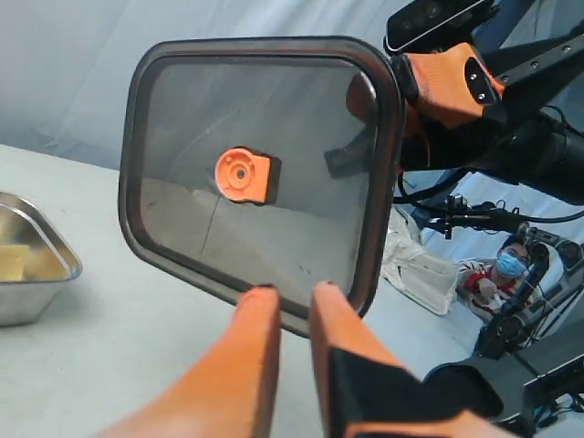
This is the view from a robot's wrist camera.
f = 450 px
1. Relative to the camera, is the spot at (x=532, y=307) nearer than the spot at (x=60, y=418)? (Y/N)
N
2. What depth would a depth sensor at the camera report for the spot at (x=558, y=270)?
152.3cm
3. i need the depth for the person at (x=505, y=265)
208.4cm
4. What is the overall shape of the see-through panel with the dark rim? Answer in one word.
Rectangular
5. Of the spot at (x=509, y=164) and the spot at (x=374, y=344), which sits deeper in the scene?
the spot at (x=509, y=164)
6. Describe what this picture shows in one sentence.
A black and orange robot arm holds up a see-through lid with a dark rim over a white table, with a metal container on the left and a person in the background.
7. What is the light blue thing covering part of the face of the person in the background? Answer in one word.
Mask
